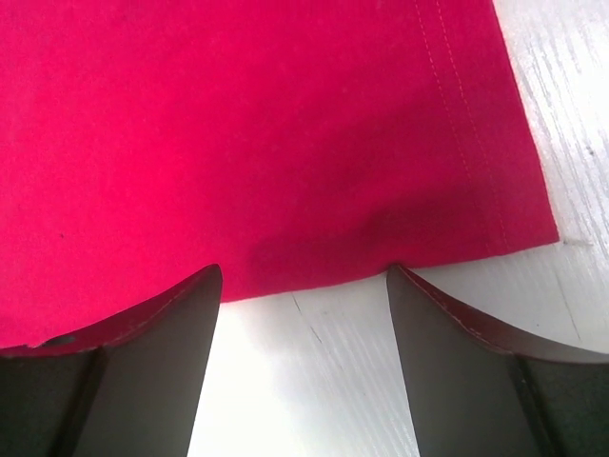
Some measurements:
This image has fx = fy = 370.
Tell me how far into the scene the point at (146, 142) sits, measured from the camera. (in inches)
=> roughly 7.3 inches
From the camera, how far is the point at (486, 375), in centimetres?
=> roughly 6.9 centimetres
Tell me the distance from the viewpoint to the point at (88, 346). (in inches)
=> roughly 2.8 inches
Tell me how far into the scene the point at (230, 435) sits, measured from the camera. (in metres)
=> roughly 0.211 metres
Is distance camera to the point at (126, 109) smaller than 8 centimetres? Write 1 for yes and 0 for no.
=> 0
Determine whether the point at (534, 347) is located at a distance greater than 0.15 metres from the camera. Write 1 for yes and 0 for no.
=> 0
